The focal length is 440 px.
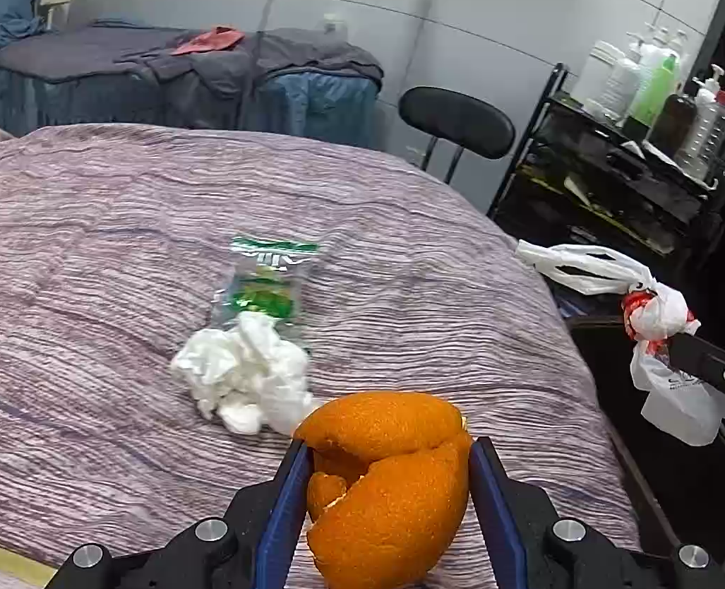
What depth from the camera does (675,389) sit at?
16.1cm

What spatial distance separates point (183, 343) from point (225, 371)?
42 millimetres

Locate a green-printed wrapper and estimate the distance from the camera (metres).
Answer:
(265,282), 0.265 metres

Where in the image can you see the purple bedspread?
[61,304]

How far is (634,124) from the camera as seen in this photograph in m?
0.596

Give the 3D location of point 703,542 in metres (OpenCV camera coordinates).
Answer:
(0.375, 0.264, 0.307)

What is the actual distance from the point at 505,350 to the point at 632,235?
1.846 ft

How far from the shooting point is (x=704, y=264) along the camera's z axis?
2.240 meters

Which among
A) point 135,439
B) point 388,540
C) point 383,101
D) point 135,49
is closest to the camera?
point 388,540

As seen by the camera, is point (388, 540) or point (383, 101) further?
point (383, 101)

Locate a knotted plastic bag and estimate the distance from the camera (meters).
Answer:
(661, 346), 0.177 meters

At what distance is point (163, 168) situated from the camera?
357 millimetres

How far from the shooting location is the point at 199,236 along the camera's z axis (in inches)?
11.40

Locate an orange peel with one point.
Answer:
[392,494]

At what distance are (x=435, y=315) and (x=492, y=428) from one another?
0.288 ft

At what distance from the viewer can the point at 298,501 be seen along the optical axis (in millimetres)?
93

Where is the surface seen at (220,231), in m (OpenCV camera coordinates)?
(-0.101, -0.046, 0.297)

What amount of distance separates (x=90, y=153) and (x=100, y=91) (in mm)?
582

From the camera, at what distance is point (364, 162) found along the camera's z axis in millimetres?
415

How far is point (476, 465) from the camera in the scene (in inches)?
3.92

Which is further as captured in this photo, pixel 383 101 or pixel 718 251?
pixel 718 251
